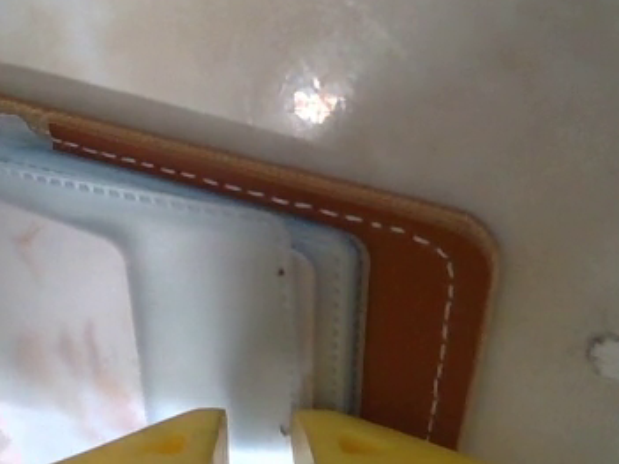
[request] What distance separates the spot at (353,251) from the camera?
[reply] approximately 0.075 m
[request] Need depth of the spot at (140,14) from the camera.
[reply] approximately 0.076 m
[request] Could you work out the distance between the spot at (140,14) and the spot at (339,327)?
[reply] approximately 0.042 m
